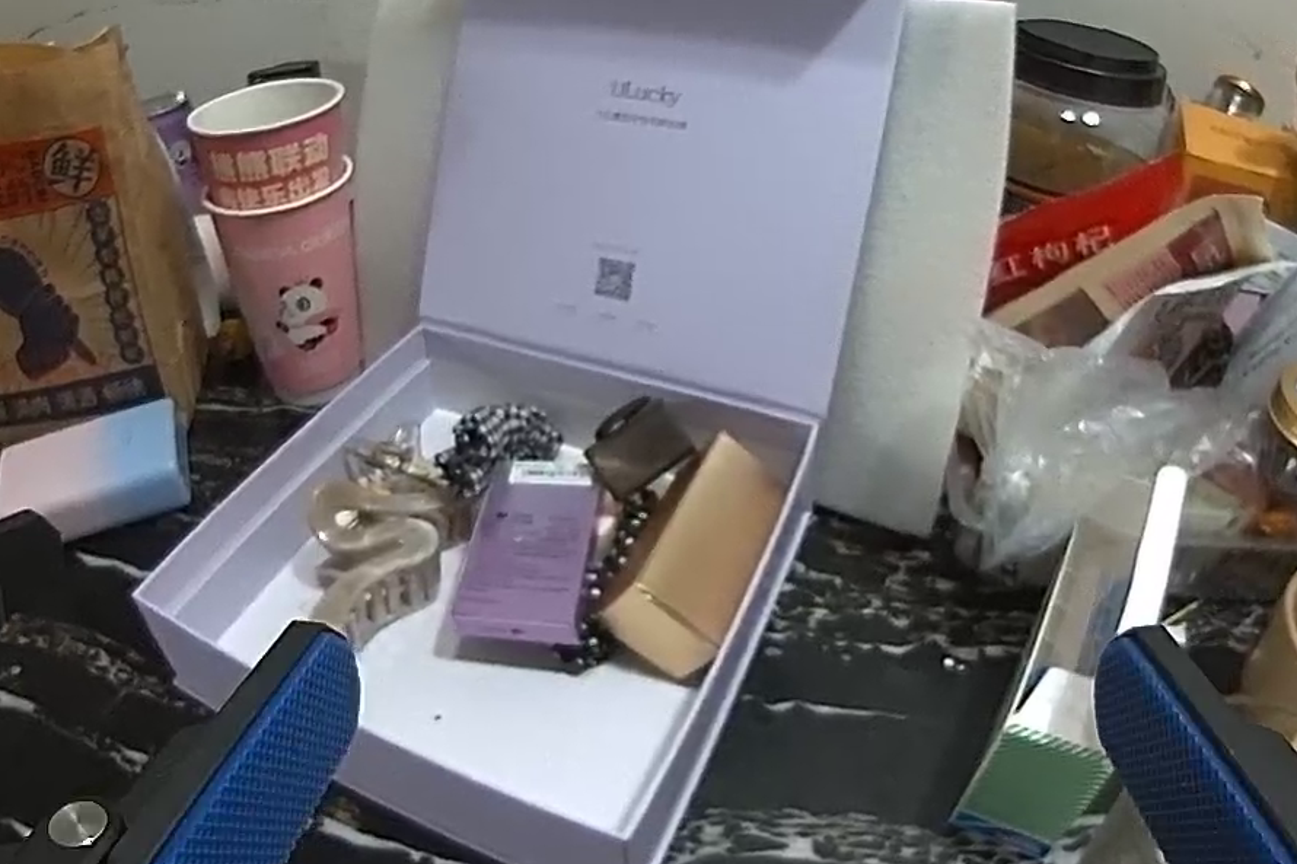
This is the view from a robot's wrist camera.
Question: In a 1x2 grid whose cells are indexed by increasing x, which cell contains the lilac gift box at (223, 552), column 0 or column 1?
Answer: column 0

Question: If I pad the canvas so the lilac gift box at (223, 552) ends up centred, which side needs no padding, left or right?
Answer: right

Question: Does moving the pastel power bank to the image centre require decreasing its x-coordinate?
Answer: no

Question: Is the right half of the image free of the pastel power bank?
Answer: yes

